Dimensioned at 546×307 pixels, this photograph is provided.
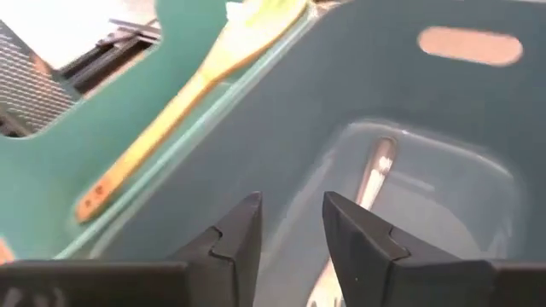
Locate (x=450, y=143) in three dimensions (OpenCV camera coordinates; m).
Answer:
(0.156, -0.009, 0.238)

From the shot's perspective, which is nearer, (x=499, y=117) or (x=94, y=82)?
(x=499, y=117)

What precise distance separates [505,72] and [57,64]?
0.576m

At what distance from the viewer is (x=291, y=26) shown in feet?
0.674

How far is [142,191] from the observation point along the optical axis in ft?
0.402

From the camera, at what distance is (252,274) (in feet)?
0.264

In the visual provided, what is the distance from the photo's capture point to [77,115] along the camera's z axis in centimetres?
25.8

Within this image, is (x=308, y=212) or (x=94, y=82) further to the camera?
(x=94, y=82)

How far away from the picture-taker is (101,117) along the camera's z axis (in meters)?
0.273

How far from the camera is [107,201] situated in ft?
0.849

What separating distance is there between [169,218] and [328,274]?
0.124 meters

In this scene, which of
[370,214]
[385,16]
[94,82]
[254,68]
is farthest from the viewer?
[94,82]

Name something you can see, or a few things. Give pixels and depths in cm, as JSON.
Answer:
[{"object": "knife", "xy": [372, 181], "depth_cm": 23.4}, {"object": "blue bin", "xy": [443, 128], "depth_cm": 23.7}]

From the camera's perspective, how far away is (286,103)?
0.187 metres

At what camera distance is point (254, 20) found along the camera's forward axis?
23.0 centimetres

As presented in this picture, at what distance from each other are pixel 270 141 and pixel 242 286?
0.416 feet

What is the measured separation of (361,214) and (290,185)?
5.67 inches

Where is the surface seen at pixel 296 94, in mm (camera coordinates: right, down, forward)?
(18, -42, 193)
